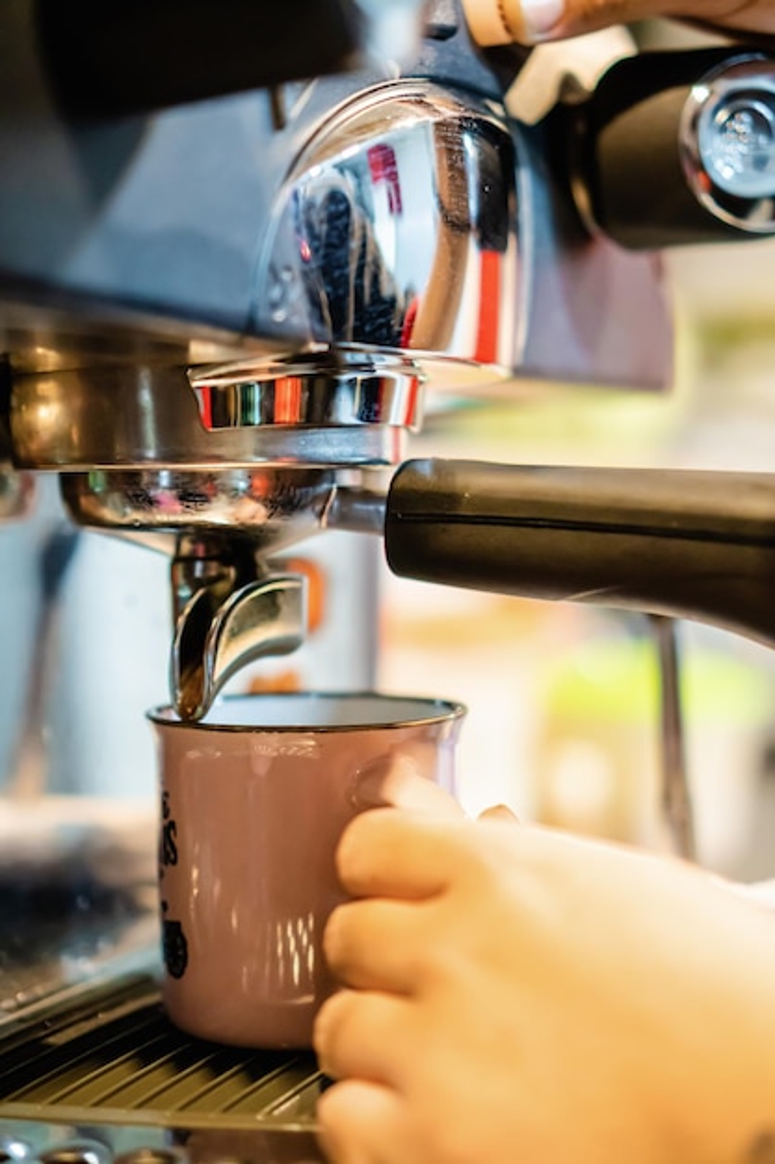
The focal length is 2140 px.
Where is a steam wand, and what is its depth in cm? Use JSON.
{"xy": [673, 742], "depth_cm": 69.5}
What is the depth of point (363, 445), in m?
0.500
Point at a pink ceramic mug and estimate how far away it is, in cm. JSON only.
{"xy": [268, 846], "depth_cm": 51.6}
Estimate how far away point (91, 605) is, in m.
0.606
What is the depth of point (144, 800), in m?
0.623
